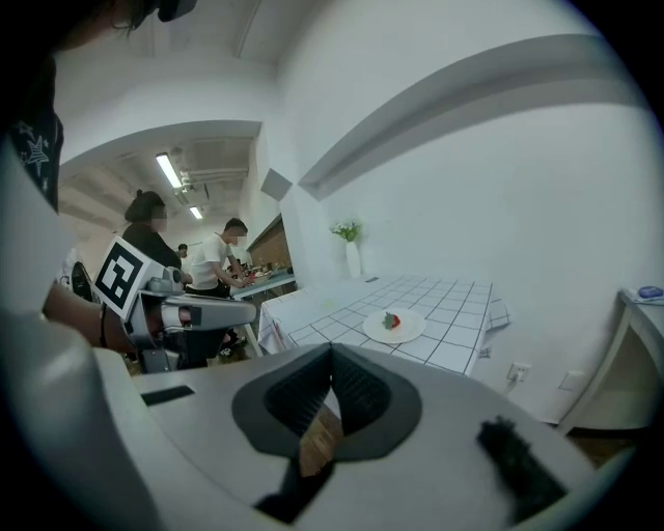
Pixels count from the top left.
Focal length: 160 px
What is the distance between the spot at column 359, row 258 and the spot at column 476, row 280, measured point to point? Answer in centimeters. Leave out the unit.
Answer:
59.1
What is the distance between the camera and the spot at column 286, row 152? Answer in centimeters. Leave out the unit.
Answer:
100.3
Tell me how far into the scene the spot at column 248, row 212 sits, measured from the camera. Answer in centimeters. Leave out the unit.
Answer:
312.7
Please tell me whether the spot at column 359, row 258 or the spot at column 476, row 280 is farther from the camera.
Answer:
spot at column 359, row 258
